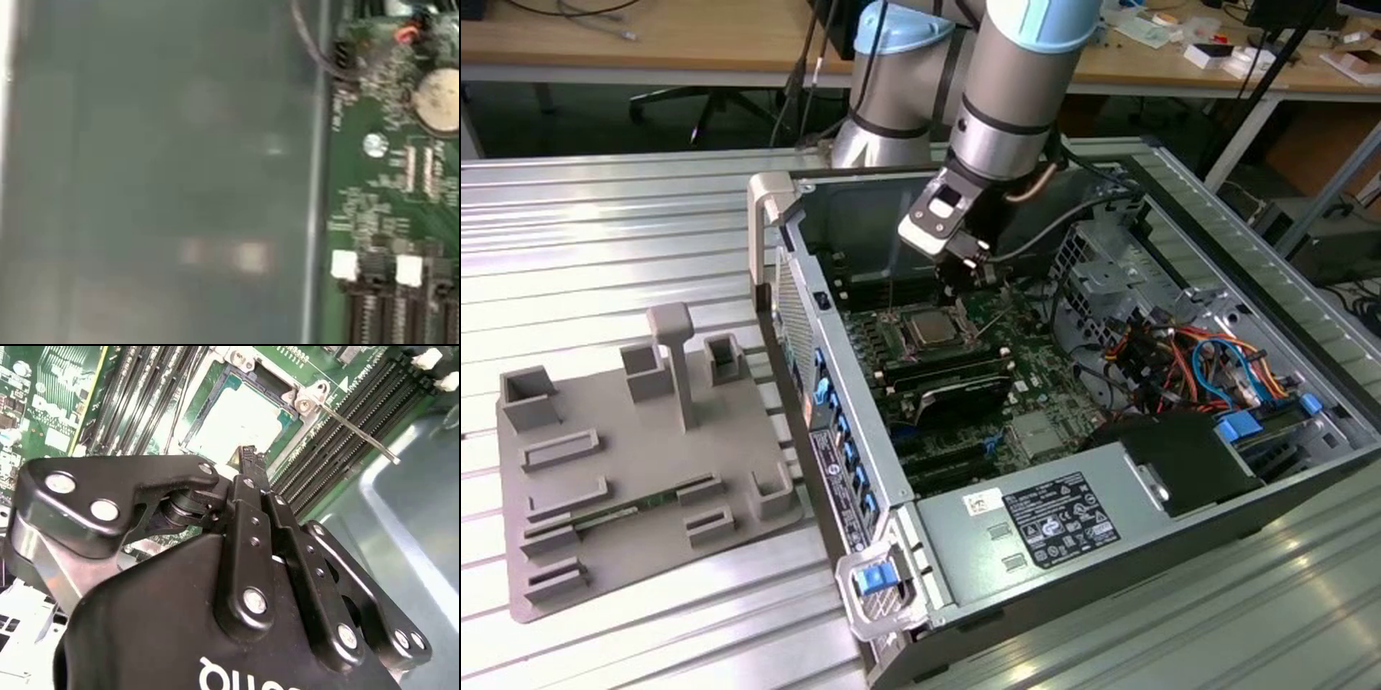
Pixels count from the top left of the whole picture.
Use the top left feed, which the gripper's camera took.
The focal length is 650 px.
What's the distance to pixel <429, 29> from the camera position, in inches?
6.9 in

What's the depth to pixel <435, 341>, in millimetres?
171 mm

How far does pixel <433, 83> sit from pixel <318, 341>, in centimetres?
8.1 cm

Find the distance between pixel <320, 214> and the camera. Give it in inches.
7.3 in

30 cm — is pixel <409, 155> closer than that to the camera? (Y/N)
Y

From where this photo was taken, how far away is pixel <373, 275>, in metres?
0.178 m

